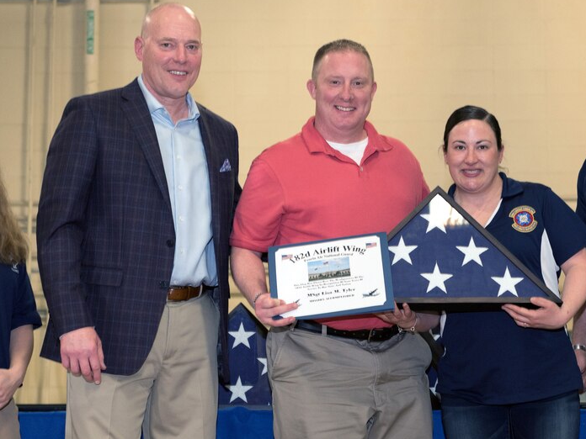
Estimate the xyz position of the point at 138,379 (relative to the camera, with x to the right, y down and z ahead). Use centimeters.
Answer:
(-45, 46, 243)

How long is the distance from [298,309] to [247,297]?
234 millimetres

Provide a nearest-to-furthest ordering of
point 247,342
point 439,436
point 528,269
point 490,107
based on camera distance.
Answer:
point 528,269, point 439,436, point 247,342, point 490,107

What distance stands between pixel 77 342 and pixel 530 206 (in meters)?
1.37

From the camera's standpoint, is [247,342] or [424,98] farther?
[424,98]

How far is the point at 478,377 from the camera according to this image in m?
2.40

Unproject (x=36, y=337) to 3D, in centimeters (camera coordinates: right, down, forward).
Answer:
(-211, 97, 695)

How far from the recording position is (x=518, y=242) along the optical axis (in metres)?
2.47

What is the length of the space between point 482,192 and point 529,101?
4423 millimetres

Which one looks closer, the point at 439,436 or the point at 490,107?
the point at 439,436

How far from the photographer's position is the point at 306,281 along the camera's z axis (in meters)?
2.36

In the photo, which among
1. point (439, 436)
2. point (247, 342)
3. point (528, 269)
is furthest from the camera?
point (247, 342)

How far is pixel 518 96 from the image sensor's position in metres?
6.71

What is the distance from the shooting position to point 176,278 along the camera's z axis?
2.49 m

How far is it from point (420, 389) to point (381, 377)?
0.16m

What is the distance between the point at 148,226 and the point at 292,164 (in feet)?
1.59

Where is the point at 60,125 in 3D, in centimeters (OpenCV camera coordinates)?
(-69, -28, 253)

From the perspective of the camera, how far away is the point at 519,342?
7.93 ft

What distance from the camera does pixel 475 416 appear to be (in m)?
2.40

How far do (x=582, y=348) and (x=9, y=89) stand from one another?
5.52 metres

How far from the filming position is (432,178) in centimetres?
676

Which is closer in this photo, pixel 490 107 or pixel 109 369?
pixel 109 369

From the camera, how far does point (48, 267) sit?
7.71 feet
